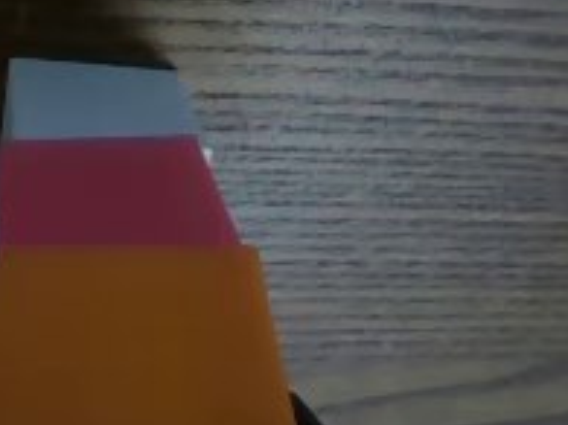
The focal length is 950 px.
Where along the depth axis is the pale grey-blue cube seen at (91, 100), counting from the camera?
12.6 cm
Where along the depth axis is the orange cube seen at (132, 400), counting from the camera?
7.8 cm
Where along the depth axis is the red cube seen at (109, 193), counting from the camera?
10.2 cm
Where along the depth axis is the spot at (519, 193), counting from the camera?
17.1 cm
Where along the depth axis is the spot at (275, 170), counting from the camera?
15.5 cm
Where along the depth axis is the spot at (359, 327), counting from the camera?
17.7 cm
